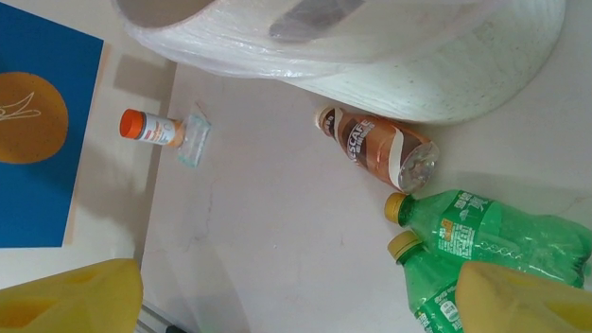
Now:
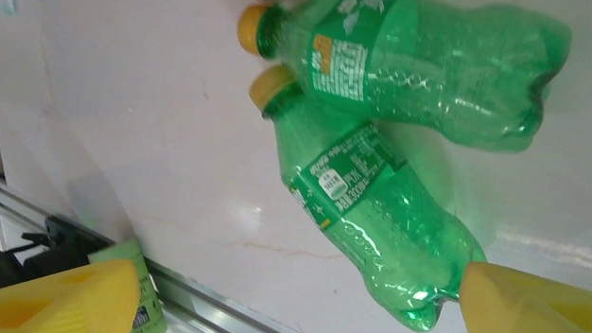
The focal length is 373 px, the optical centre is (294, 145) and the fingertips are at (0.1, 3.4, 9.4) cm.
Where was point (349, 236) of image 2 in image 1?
out of view
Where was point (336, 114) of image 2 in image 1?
[447, 266]
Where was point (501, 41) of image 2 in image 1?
[555, 235]
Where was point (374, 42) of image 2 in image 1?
[478, 226]
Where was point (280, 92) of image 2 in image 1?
[410, 248]
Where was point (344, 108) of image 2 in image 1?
[457, 263]
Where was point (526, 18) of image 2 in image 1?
[568, 225]
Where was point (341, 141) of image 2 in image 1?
[455, 283]
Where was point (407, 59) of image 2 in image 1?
[497, 238]
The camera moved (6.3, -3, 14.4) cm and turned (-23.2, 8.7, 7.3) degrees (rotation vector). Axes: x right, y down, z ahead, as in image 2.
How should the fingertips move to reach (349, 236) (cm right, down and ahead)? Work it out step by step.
In image 1: out of view, so can't triangulate
Depth by eye ≈ 18.7 cm
Right of the camera = (x − centre x) × depth ÷ focal length = (349 − 294) × 18.7 ÷ 373 = 2.8 cm
Down from the camera = (y − centre y) × depth ÷ focal length = (236 − 145) × 18.7 ÷ 373 = 4.6 cm
From the fingertips = (right, down, depth) − fingertips = (2.8, 4.6, 18.7) − (0.1, 3.4, 9.4) = (2.7, 1.2, 9.3) cm
Between the fingers? no
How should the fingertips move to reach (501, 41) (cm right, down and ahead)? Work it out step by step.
In image 1: (555, 235)
Lens distortion: small, but the shift is too small to rely on once the turn is undone
Depth by eye ≈ 14.4 cm
Right of the camera = (x − centre x) × depth ÷ focal length = (501 − 294) × 14.4 ÷ 373 = 8.0 cm
Down from the camera = (y − centre y) × depth ÷ focal length = (41 − 145) × 14.4 ÷ 373 = -4.0 cm
From the fingertips = (right, down, depth) − fingertips = (8.0, -4.0, 14.4) − (0.1, 3.4, 9.4) = (7.9, -7.4, 5.0) cm
Between the fingers? no
